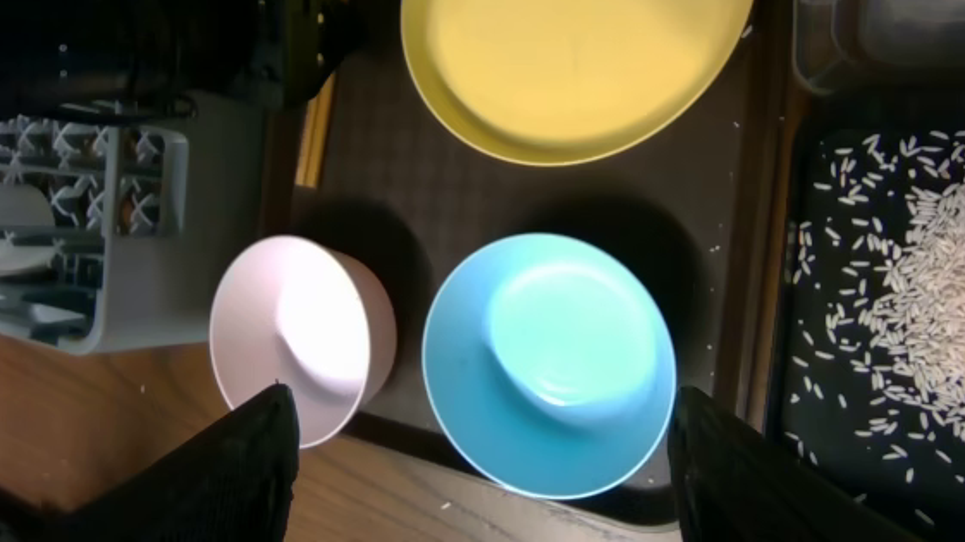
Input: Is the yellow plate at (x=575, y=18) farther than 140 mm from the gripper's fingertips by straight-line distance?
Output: Yes.
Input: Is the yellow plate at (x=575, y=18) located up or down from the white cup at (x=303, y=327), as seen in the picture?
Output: up
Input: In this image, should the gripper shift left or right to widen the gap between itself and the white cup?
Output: right
